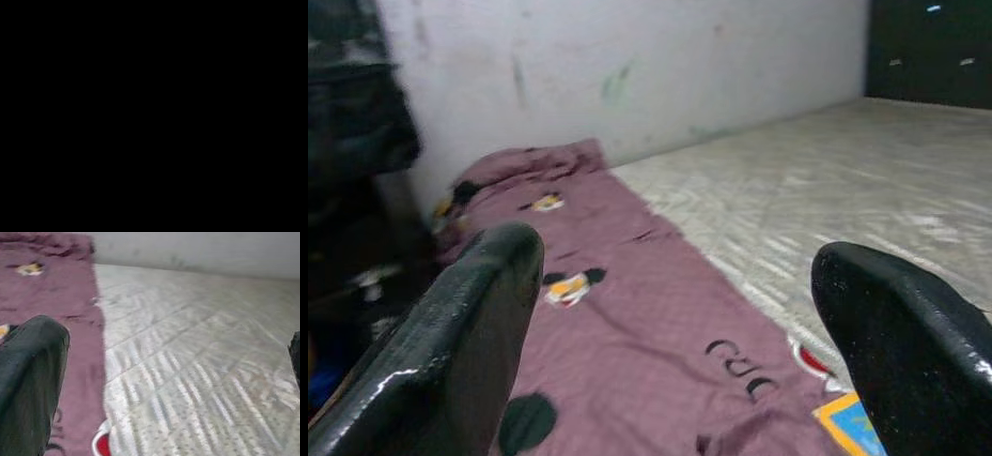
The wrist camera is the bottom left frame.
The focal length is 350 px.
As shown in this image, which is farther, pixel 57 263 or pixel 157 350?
pixel 57 263

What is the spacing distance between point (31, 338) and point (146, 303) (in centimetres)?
110.9

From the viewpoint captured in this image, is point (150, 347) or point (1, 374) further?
point (150, 347)

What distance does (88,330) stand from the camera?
0.90 meters

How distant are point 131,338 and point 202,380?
0.23m

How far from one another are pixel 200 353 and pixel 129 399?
29.7 centimetres

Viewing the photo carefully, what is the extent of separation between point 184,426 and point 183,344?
12.97 inches

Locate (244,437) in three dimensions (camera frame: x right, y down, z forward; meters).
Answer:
(0.180, 0.178, 0.674)

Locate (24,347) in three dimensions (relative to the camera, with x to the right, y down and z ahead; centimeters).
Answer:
(-2.7, 0.1, 7.5)

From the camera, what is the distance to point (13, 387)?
0.07 meters

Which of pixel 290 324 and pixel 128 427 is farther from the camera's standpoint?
pixel 290 324

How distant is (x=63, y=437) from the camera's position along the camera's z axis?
0.57m

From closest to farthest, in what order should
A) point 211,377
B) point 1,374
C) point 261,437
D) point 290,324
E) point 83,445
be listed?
point 1,374 < point 83,445 < point 261,437 < point 211,377 < point 290,324

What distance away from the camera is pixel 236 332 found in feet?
3.59

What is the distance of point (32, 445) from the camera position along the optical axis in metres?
0.08

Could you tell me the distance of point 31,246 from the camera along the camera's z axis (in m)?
1.32

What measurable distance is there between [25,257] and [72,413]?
0.84m

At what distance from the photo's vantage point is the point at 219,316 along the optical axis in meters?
1.20

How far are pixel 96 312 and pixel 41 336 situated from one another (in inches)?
36.72

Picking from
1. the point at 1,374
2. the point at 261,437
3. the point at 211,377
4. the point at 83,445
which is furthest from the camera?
the point at 211,377

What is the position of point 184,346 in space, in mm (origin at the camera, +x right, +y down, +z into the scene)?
(95, 5, 952)

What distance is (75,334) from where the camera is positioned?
871 millimetres

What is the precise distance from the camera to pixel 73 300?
3.388ft
